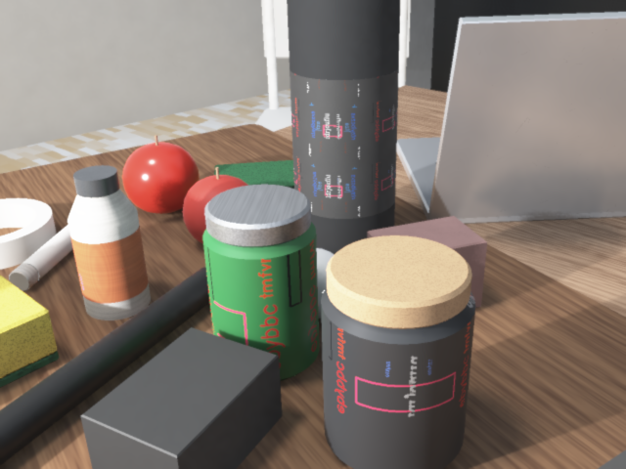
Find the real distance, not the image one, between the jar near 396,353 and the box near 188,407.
About 0.113 m, straight-line.

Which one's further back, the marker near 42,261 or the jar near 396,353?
The marker is more distant.

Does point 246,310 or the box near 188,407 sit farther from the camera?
Point 246,310.

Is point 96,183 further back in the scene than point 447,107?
no

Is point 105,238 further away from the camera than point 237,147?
no

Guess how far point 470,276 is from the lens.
Estimated at 0.342 m.

